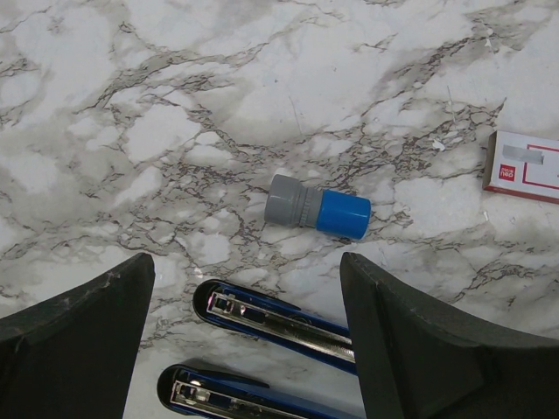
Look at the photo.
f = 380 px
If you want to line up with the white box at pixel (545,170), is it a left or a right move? right
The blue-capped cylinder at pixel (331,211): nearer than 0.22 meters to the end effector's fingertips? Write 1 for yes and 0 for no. 1
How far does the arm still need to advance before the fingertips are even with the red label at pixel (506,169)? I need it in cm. around 9.7 centimeters
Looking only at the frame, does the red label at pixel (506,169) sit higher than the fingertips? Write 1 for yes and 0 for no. 1
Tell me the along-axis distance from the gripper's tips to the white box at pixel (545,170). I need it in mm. around 95 millimeters
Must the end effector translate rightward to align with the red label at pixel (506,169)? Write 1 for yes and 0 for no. 1
